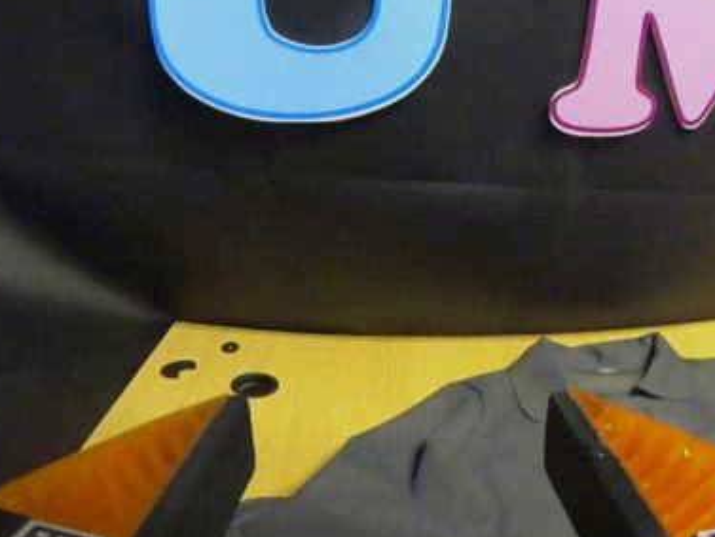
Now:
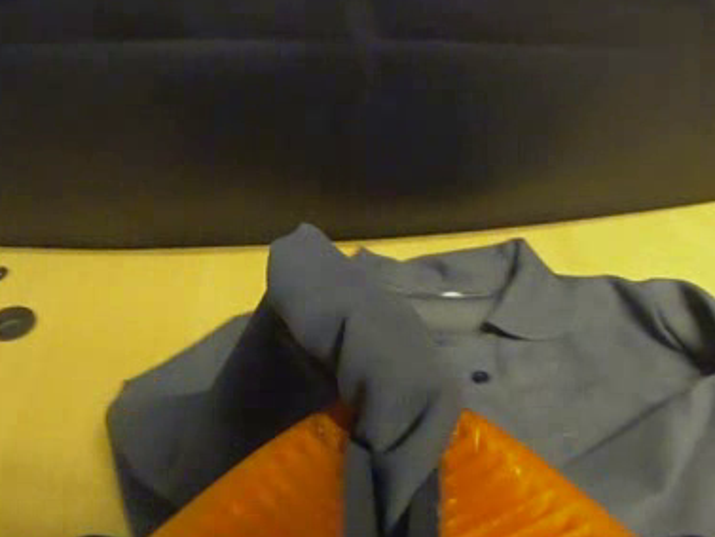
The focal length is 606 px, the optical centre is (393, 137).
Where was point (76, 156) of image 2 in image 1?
[336, 260]
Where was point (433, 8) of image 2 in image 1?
[621, 168]
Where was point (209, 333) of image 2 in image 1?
[421, 401]
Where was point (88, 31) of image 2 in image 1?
[376, 168]
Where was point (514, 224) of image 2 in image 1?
[651, 324]
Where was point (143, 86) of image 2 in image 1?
[408, 211]
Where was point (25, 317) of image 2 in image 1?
[266, 382]
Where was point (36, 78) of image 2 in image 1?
[324, 198]
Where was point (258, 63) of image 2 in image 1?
[497, 201]
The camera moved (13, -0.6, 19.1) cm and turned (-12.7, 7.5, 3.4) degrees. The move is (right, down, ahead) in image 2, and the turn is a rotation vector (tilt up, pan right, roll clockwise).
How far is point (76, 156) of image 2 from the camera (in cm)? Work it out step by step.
In image 1: (336, 260)
Lens distortion: too large to triangulate
Depth ~ 48.2 cm
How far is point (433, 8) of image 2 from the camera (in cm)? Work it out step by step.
In image 1: (621, 168)
Lens distortion: too large to triangulate
Depth ~ 45.2 cm
